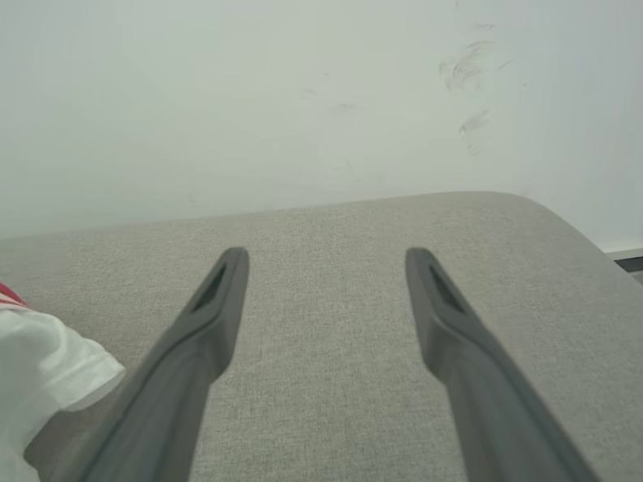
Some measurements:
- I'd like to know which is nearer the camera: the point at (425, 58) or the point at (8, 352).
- the point at (8, 352)
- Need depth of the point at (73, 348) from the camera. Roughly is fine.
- 218 mm
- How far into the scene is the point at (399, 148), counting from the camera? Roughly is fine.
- 656 mm
